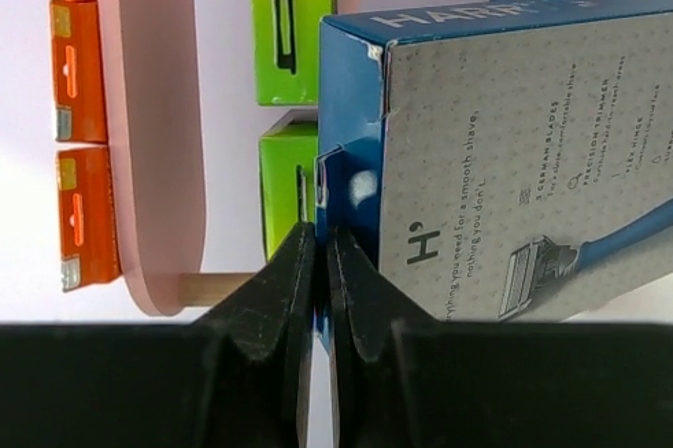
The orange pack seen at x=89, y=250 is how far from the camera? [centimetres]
38 centimetres
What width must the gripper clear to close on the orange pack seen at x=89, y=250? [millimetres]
35 millimetres
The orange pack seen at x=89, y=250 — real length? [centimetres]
10 centimetres
